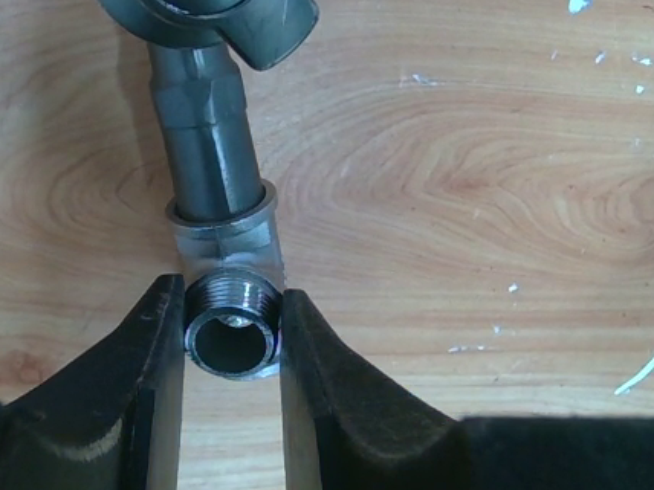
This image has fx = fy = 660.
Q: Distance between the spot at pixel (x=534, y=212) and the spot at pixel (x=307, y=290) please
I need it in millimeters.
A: I'd say 71 mm.
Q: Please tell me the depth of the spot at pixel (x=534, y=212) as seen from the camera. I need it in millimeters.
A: 201 mm or so.
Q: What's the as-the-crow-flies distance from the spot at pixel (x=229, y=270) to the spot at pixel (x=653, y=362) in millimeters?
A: Best guess: 176 mm.
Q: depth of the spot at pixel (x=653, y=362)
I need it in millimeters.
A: Looks like 249 mm.
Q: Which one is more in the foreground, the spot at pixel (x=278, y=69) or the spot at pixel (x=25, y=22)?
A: It's the spot at pixel (x=25, y=22).
